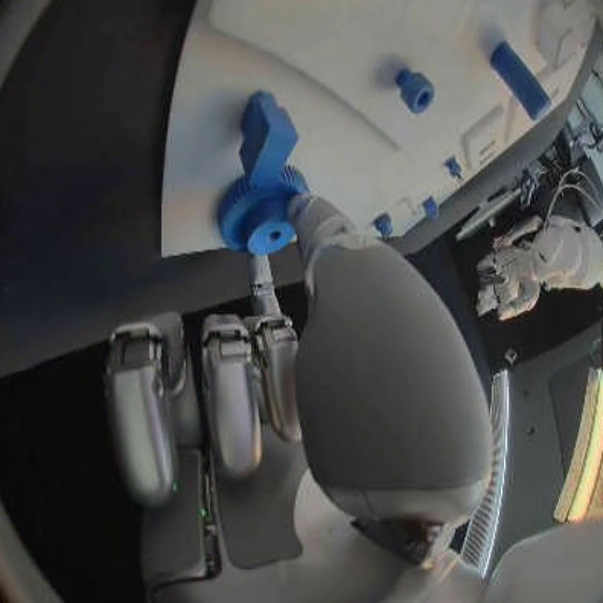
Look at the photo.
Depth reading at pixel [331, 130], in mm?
94
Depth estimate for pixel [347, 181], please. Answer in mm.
144
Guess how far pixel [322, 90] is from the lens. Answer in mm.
72
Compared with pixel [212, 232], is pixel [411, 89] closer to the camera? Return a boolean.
true
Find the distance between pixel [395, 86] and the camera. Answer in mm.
67
